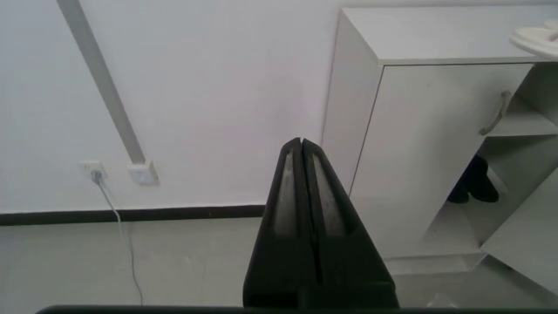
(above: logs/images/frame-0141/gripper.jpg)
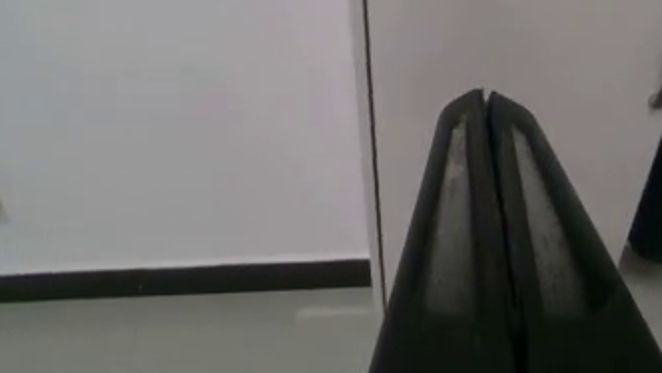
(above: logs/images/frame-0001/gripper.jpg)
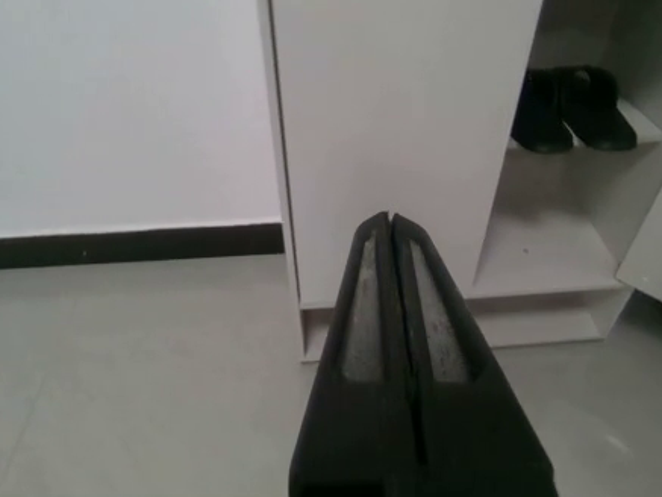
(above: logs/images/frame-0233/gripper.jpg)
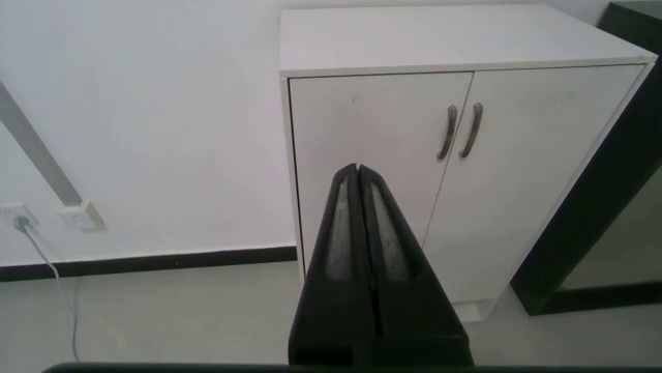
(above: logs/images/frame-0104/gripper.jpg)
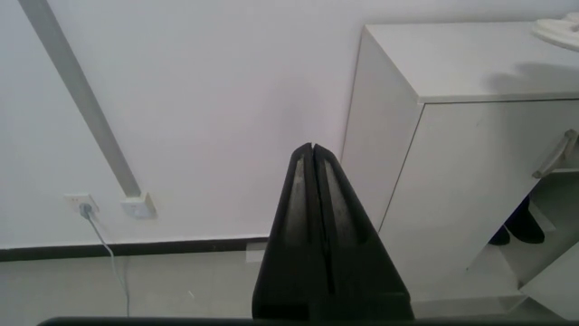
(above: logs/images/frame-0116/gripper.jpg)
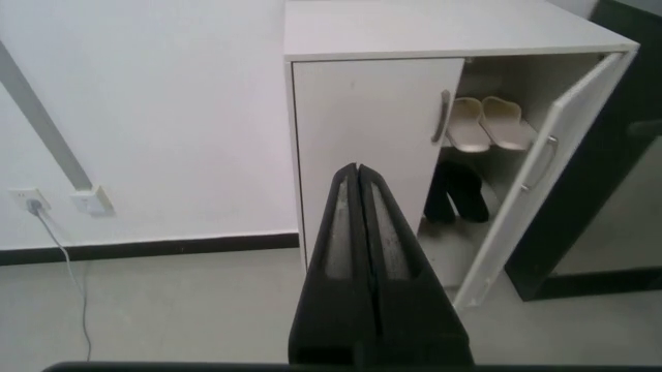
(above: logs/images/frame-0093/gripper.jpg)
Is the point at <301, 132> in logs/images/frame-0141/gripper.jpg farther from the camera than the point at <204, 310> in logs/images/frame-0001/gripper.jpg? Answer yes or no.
no
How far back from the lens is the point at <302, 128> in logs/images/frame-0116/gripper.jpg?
78.7 cm
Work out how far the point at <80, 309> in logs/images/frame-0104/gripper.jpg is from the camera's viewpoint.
111.0 cm
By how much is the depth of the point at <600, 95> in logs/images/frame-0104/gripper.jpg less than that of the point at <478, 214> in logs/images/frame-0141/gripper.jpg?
47.1 cm
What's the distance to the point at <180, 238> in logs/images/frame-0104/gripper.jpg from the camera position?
111.9 cm
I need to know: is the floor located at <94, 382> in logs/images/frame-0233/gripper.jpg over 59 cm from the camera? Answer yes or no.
yes
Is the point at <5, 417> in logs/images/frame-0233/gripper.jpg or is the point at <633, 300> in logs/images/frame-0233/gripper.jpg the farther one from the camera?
the point at <633, 300> in logs/images/frame-0233/gripper.jpg
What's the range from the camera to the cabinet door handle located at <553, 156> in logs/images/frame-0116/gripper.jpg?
47.3 cm
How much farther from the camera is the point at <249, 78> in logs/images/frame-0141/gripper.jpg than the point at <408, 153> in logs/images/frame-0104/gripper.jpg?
23.3 cm
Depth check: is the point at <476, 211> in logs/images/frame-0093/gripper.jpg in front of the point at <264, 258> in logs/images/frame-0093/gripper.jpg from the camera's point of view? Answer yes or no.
yes
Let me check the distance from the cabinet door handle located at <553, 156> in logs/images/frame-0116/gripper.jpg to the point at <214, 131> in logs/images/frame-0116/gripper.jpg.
69.7 cm
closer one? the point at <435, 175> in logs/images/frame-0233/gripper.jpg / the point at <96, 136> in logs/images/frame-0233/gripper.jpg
the point at <435, 175> in logs/images/frame-0233/gripper.jpg
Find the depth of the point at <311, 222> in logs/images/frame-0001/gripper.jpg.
114.7 cm
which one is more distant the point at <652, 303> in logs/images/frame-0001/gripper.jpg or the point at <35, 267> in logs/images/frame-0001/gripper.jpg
the point at <35, 267> in logs/images/frame-0001/gripper.jpg
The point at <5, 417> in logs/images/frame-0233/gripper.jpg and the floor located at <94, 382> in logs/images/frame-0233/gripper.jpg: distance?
14.2 cm
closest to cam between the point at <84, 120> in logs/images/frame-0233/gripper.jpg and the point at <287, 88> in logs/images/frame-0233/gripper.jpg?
the point at <287, 88> in logs/images/frame-0233/gripper.jpg
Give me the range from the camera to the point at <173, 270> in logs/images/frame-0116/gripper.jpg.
110.9 cm
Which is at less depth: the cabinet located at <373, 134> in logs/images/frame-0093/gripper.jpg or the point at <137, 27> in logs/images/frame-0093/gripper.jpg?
the cabinet located at <373, 134> in logs/images/frame-0093/gripper.jpg
